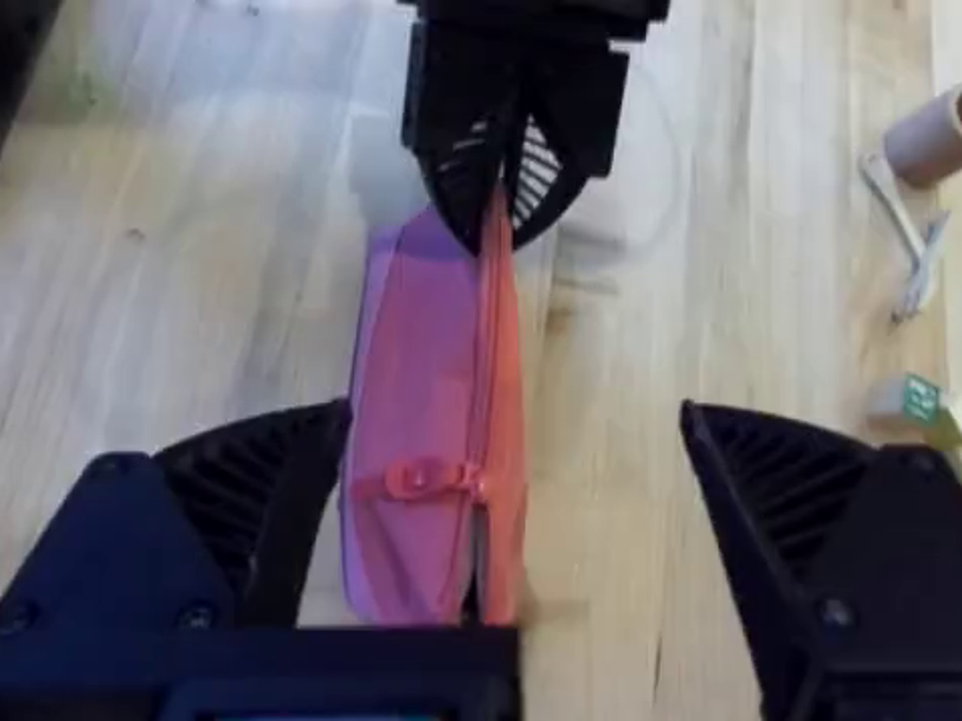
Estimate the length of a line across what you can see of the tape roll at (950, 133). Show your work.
Real span ≈ 5.3 cm
Edge pixels: (930, 104), (961, 167)
Span in the image = √((961 − 930)² + (167 − 104)²) = 70 px
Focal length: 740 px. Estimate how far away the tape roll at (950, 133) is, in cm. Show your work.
Distance from the camera = focal length × real span ÷ span in the image = 740 × 5.3 ÷ 70 = 56.0 cm
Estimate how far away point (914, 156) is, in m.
0.562
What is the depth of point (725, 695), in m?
0.417
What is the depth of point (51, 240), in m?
0.354
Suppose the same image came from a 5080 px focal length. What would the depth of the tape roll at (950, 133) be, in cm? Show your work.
Distance from the camera = focal length × real span ÷ span in the image = 5080 × 5.3 ÷ 70 = 384.6 cm
